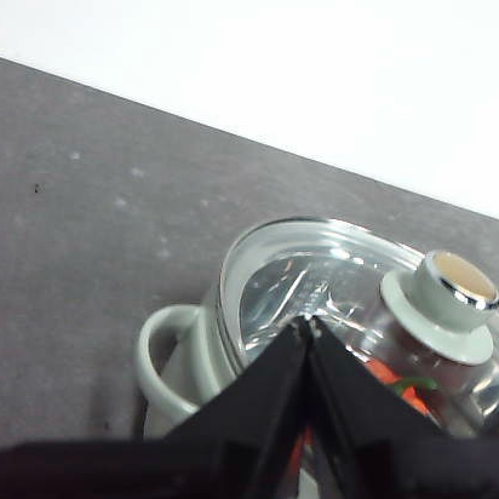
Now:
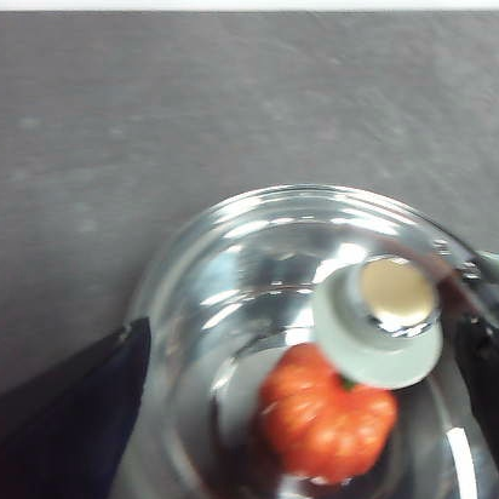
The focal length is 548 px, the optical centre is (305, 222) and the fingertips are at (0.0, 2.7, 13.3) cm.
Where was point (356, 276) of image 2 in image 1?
[431, 257]
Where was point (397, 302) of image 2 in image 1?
[465, 282]
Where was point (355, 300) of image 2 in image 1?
[432, 270]
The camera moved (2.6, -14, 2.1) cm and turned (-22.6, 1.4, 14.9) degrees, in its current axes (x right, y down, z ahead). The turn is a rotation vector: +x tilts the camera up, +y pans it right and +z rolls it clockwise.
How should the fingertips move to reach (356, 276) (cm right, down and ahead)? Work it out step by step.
Same point in image 1: (431, 257)
Lens distortion: small
Without the rotation = (431, 257) rotated by (22.6, -1.4, -14.9) degrees = (400, 2)
Parallax in y = 2 − 276 = -274 px
Pixels from centre = 2 − 222 = -220 px
Depth = (focal length × move down − pixels from centre × move ahead) / parallax = (548 × (-14) − (-220) × 2.1) / (-274) = (-7672 − (-462)) / (-274) = -7210 / (-274) = 26.3 cm
Right of the camera = (x − centre x) × depth / focal length = (356 − 305) × 26.3 / 548 = 2.4 cm
Down from the camera = (y − centre y) × depth / focal length = (276 − 222) × 26.3 / 548 = 2.6 cm
Offset = (right, down, depth) − fingertips = (2.4, 2.6, 26.3) − (0.0, 2.7, 13.3) = (2.4, -0.1, 13.0) cm
Would closing now pinch that exact spot? no
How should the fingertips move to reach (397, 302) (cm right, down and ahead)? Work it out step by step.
Same point in image 1: (465, 282)
Lens distortion: small
Without the rotation = (465, 282) rotated by (22.6, -1.4, -14.9) degrees = (440, 20)
Parallax in y = 20 − 302 = -282 px
Pixels from centre = 20 − 222 = -202 px
Depth = (focal length × move down − pixels from centre × move ahead) / parallax = (548 × (-14) − (-202) × 2.1) / (-282) = (-7672 − (-424.2)) / (-282) = -7247.8 / (-282) = 25.7 cm
Right of the camera = (x − centre x) × depth / focal length = (397 − 305) × 25.7 / 548 = 4.3 cm
Down from the camera = (y − centre y) × depth / focal length = (302 − 222) × 25.7 / 548 = 3.8 cm
Offset = (right, down, depth) − fingertips = (4.3, 3.8, 25.7) − (0.0, 2.7, 13.3) = (4.3, 1.1, 12.4) cm
Would closing now pinch that exact spot? no
